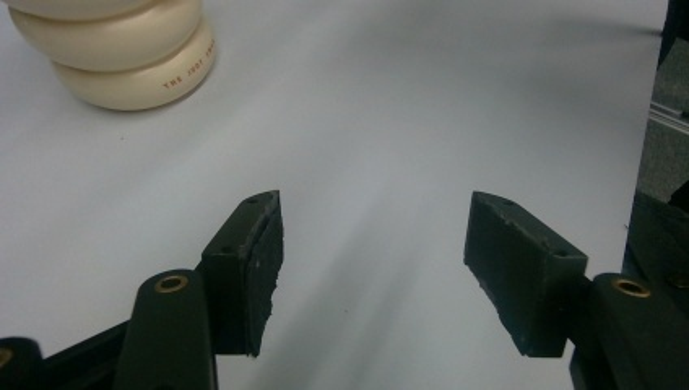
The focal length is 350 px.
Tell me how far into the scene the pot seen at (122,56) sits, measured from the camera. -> 7.7 inches.
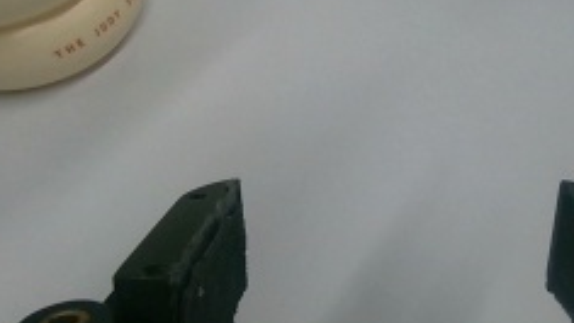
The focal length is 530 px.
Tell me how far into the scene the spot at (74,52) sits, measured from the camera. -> 8.7 inches.
